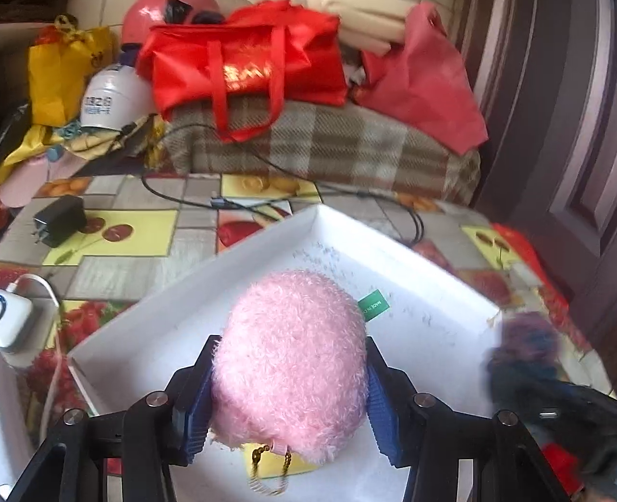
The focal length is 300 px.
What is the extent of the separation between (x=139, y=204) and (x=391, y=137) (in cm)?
48.8

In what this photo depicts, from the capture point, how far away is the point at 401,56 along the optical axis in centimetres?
49.5

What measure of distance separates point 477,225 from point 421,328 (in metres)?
0.363

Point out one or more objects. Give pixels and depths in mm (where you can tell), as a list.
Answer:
- small gold chain (269, 471)
- pink fluffy pouch (288, 372): 76 mm
- white tray (413, 266): 304 mm
- fruit-pattern cloth (125, 233): 300 mm

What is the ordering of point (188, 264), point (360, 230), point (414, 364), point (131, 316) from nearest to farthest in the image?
point (131, 316) → point (414, 364) → point (188, 264) → point (360, 230)

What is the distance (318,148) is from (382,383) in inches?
21.76

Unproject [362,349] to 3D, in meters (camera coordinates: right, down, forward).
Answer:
(0.018, 0.031, 0.090)

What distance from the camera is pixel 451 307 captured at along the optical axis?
29.0cm

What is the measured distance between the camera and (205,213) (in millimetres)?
362

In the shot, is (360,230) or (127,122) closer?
(360,230)

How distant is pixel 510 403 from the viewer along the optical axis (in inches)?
6.39

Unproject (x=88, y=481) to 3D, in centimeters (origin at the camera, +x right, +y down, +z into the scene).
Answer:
(-4.8, 4.9, 3.5)

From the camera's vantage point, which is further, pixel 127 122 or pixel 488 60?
pixel 488 60

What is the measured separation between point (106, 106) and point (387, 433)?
0.707m

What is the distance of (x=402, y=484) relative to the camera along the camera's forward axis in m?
0.144

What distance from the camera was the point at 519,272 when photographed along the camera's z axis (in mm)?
421

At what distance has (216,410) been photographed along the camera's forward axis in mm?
75

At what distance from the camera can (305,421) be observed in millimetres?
70
